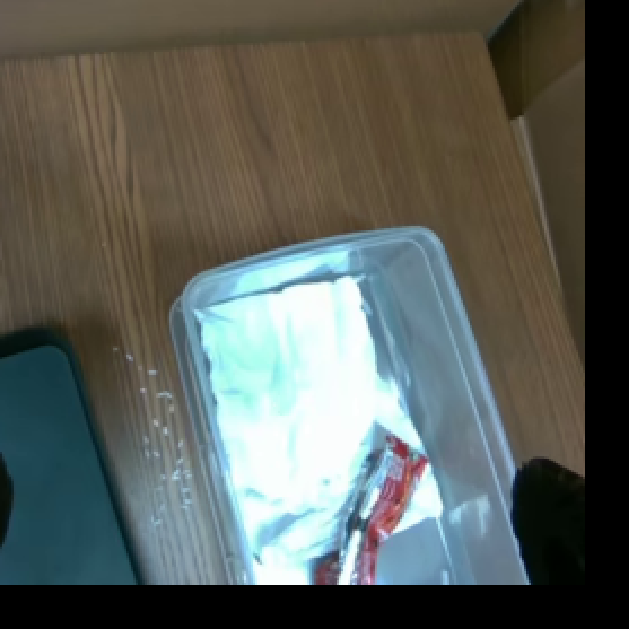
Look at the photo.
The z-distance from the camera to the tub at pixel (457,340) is 365 mm.
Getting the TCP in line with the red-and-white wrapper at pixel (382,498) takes 88 mm to the right and 241 mm down.
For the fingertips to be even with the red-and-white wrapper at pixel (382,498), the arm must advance 219 mm.
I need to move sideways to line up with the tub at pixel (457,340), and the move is 133 mm to the right.
